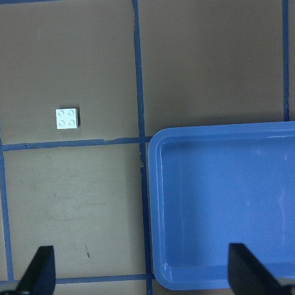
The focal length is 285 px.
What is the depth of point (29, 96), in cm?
47.8
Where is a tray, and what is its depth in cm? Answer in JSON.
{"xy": [232, 203], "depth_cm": 48.2}
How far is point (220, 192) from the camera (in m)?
0.481
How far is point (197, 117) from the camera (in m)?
0.475
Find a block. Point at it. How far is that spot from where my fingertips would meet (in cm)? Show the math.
Where the fingertips would meet: at (139, 250), depth ≈ 16.0 cm
Block: at (67, 118), depth ≈ 47.5 cm
Ahead = object depth − fingertip depth = 47.5 − 16.0 = 31.5 cm
Right of the fingertips ≈ -9.4 cm
Down from the fingertips ≈ -10.8 cm
Distance = √(ahead² + right² + down²) = √(31.5² + (-9.4)² + (-10.8)²) = 34.6 cm
